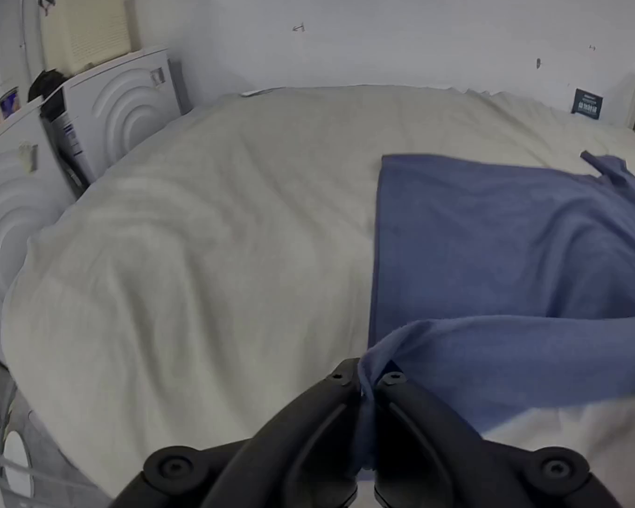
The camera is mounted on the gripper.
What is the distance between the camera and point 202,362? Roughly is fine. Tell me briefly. Looks like 21 centimeters.
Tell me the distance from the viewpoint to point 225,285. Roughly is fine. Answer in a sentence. It's about 26 centimeters away.
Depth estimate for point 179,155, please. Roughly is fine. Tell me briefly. 54 centimeters, roughly.
